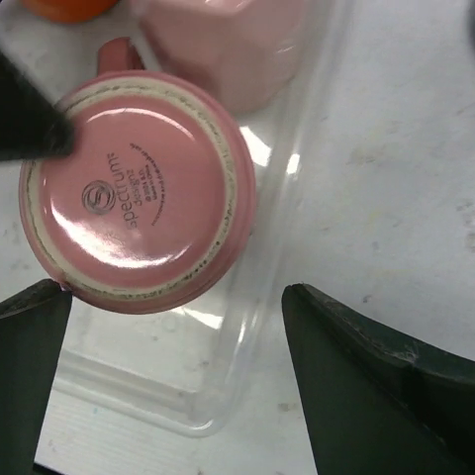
finger-to-mug @ (137,208) gap (cm) = 3.1
